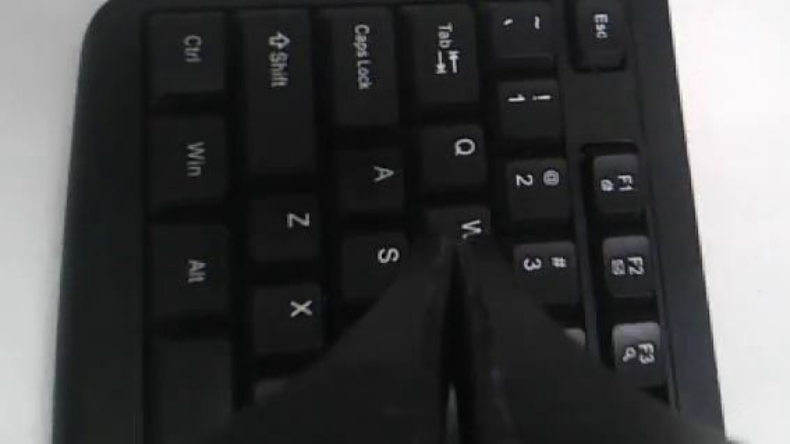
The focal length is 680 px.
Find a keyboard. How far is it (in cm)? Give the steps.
Position in the image: (273, 135)
Edges: (64, 247), (688, 182)
Apparent size = sqrt((688 - 64)^2 + (247 - 182)^2) = 627 px
Actual size ≈ 14.1 cm
Depth = focal length * actual size / apparent size = 680 * 14.1 / 627 = 15.3 cm
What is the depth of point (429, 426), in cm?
5.9
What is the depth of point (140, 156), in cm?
15.1
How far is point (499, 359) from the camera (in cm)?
7.5
